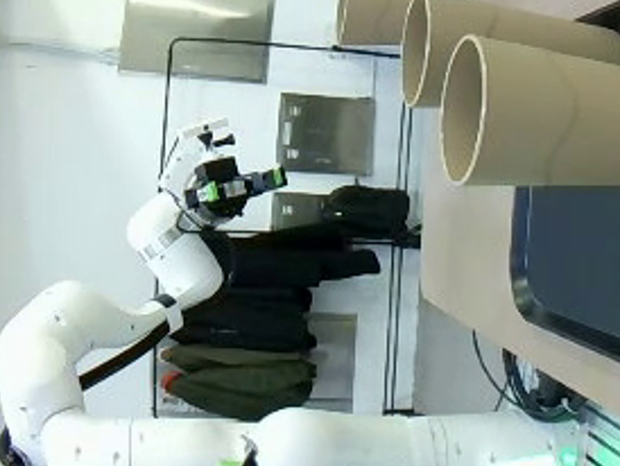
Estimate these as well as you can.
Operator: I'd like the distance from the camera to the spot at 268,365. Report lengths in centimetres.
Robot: 396.5 cm
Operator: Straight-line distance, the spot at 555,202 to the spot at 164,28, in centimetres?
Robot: 383.4 cm
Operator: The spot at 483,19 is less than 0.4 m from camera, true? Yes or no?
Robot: no
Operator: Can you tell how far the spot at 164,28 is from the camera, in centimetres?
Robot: 424.4 cm
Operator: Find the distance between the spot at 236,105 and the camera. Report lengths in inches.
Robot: 168.5 in
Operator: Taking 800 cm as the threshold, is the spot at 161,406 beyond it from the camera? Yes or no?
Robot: no
